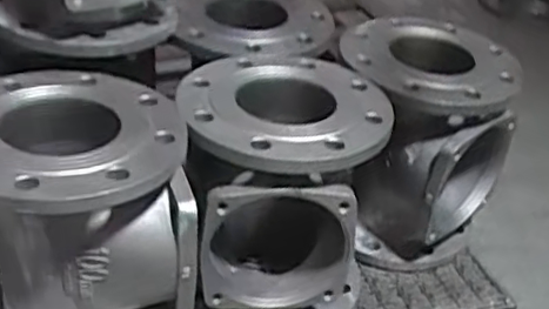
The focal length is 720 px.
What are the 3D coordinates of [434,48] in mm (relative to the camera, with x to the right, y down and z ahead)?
(194, -128, 879)

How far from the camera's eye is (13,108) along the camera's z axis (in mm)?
644

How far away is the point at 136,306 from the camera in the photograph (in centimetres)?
69.0

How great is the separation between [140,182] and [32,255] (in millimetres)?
133

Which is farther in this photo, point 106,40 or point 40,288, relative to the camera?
point 106,40

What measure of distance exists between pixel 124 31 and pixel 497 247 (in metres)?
0.78

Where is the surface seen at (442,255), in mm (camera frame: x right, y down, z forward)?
(218, 131, 924)

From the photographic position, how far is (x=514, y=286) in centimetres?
116.0

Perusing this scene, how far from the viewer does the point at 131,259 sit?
652 millimetres

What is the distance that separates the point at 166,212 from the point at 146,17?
255 millimetres

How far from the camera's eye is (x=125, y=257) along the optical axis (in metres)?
0.65

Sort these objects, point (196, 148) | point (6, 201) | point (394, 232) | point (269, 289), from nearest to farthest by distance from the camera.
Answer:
point (6, 201) < point (196, 148) < point (269, 289) < point (394, 232)

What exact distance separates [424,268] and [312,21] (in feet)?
1.10

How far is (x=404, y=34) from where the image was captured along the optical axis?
885 millimetres

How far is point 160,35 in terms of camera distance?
802mm

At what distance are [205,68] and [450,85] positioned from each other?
0.27 meters

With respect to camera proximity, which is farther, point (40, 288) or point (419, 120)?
point (419, 120)

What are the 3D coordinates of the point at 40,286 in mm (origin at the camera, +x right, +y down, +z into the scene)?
(-208, 118, 652)

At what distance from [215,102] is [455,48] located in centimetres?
30.6

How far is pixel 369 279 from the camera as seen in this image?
34.92 inches

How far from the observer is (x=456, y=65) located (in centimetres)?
82.8

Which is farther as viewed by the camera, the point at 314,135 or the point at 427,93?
the point at 427,93

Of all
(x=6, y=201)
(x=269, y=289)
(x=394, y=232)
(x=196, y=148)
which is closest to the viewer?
(x=6, y=201)
